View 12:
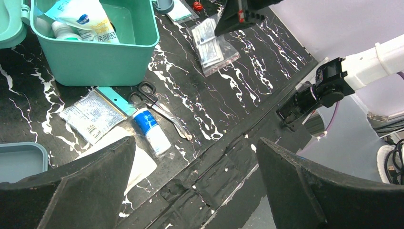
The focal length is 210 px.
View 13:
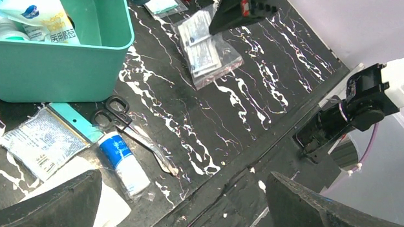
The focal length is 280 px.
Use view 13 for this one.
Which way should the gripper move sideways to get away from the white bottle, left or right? right
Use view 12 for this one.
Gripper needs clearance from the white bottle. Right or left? right
